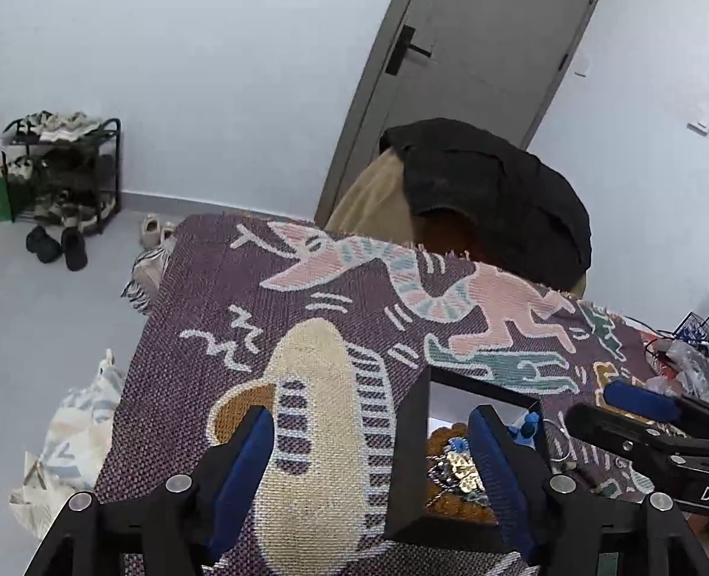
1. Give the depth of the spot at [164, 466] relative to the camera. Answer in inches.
7 in.
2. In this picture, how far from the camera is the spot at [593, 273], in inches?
45 in.
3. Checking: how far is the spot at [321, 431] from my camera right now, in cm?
25 cm.
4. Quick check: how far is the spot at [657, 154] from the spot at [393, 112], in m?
1.10 m.
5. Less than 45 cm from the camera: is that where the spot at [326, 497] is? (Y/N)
Y.
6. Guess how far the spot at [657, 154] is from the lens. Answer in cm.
87 cm.
